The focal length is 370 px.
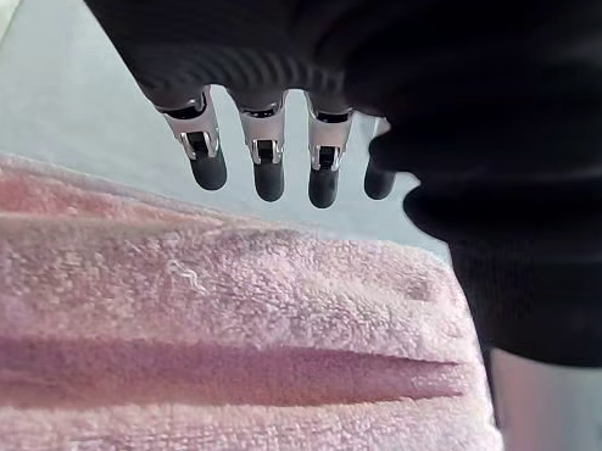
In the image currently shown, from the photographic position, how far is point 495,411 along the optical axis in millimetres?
64

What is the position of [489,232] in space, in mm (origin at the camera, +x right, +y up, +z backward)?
(27, -1, -51)

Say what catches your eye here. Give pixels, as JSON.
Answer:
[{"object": "towel", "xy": [177, 343]}]

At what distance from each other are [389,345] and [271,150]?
0.280 feet

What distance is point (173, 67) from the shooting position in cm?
8.5

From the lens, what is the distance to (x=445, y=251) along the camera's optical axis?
0.247 meters

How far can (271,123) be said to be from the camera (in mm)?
128

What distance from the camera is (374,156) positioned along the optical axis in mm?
68

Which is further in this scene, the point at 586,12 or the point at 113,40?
the point at 113,40

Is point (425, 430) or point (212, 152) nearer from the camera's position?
point (425, 430)

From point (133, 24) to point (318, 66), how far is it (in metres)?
0.036

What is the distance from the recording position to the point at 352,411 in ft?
0.355

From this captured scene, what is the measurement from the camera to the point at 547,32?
4.2cm

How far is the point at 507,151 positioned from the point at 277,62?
50 millimetres

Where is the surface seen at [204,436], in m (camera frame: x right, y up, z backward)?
(-0.025, -0.055, -0.095)

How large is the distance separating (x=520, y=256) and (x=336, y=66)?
4.4cm

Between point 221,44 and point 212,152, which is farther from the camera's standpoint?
point 212,152

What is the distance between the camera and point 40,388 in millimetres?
103
